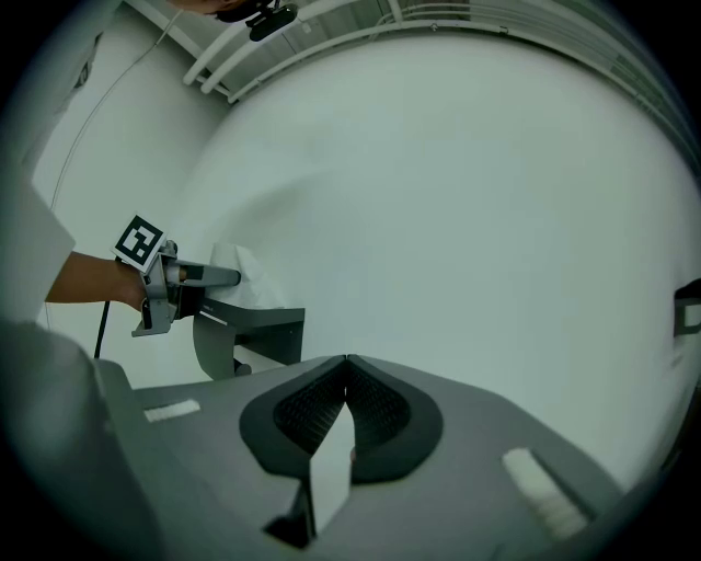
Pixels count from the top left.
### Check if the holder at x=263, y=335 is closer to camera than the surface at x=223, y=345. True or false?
false

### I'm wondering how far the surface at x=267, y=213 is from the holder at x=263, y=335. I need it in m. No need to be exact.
Looks like 0.27 metres.

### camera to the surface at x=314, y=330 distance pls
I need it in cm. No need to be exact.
Approximately 26 centimetres.

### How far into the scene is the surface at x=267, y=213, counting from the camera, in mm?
Close to 341 millimetres.

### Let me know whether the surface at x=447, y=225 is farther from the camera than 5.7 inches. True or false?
true

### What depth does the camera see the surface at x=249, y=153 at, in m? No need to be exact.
About 0.45 metres from the camera.

